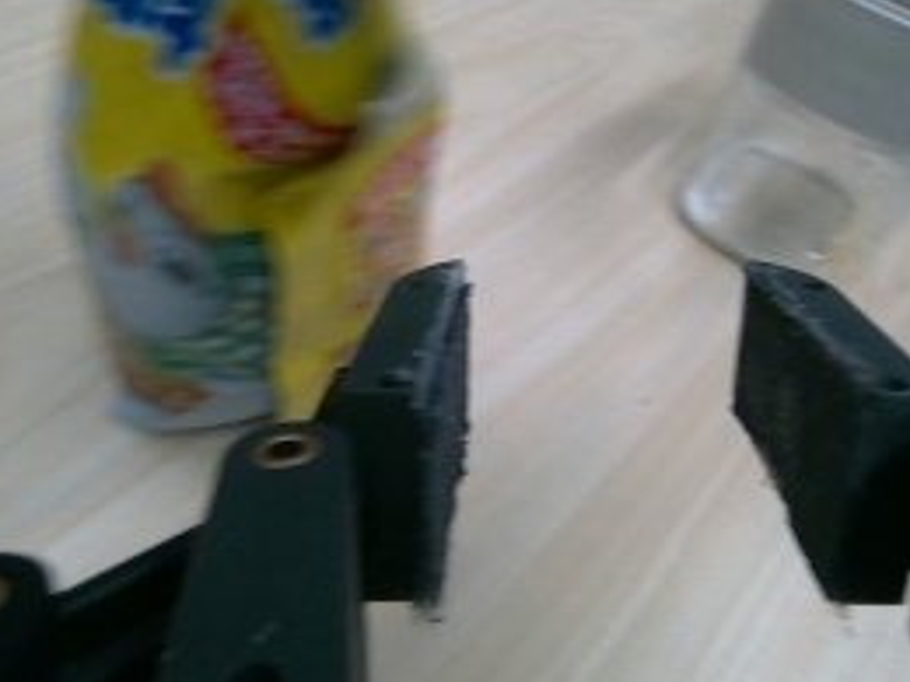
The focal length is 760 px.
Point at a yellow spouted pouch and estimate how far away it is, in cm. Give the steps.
Pixel: (253, 92)
Endpoints: (64, 143), (432, 143)
Size in the image = 432 - 64 = 368 px
Real size: about 6.4 cm
Distance from the camera = focal length * real size / size in the image = 760 * 6.4 / 368 = 13.2 cm
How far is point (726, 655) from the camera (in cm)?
18.4
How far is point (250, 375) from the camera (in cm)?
16.3
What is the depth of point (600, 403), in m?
0.225
